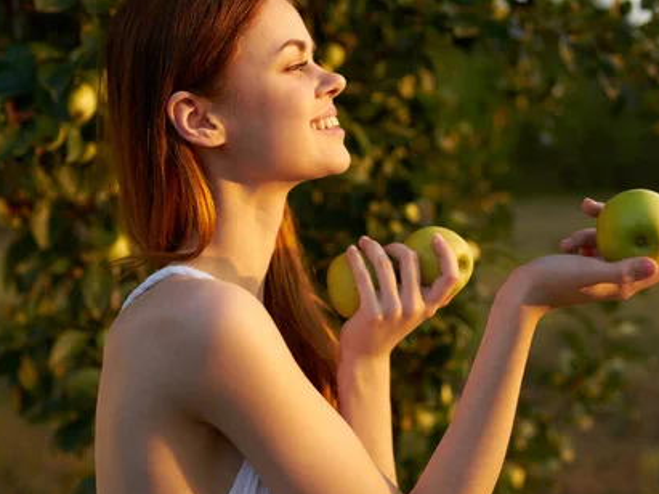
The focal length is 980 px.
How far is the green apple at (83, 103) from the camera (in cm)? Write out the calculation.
Edge pixels: (83, 82), (83, 123)
True size ≈ 6.5 cm
Apparent size = 123 − 82 = 41 px
Distance = focal length × true size ÷ apparent size = 980 × 6.5 ÷ 41 = 155.4 cm
